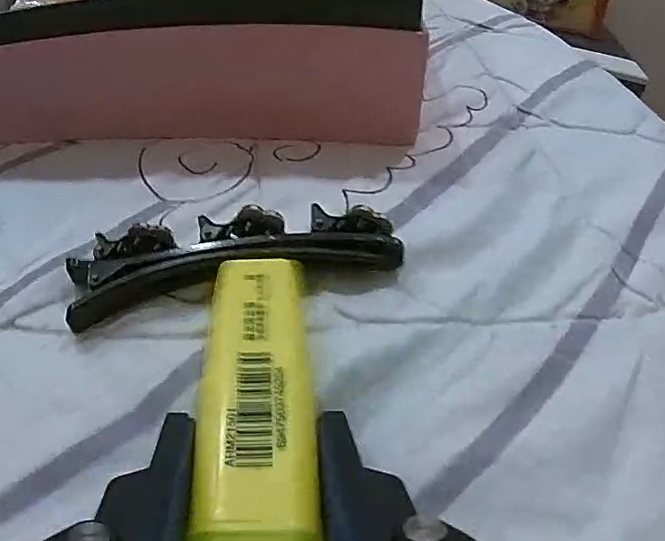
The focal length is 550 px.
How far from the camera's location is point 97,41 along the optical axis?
0.554 feet

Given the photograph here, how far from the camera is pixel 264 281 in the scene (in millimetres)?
137

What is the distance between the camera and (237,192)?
17.6 centimetres

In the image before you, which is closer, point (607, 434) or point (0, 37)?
point (607, 434)

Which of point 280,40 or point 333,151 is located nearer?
point 280,40

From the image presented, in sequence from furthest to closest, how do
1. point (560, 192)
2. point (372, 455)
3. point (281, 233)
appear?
point (560, 192)
point (281, 233)
point (372, 455)

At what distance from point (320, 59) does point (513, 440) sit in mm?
131

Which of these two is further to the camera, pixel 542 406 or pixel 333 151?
pixel 333 151

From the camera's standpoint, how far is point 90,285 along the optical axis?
138 millimetres

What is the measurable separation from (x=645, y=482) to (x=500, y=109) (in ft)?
0.518

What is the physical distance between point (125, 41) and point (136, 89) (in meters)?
0.019

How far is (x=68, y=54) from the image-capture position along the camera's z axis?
6.77 inches

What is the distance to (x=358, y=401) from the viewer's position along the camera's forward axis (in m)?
0.125

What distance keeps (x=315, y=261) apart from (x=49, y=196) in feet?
0.324

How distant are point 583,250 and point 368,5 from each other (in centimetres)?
10.2

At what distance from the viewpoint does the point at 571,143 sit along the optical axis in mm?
204

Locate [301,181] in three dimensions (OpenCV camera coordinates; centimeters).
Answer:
(-1.0, -2.9, 18.0)

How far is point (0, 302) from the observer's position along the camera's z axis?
0.140 m

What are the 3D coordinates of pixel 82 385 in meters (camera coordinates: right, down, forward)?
(-0.061, 0.028, 0.124)

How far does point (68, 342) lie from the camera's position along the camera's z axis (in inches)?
5.23

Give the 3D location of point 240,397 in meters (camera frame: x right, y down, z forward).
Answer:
(-0.019, 0.026, 0.110)

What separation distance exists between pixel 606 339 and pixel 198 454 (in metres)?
0.111

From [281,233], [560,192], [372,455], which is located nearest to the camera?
[372,455]
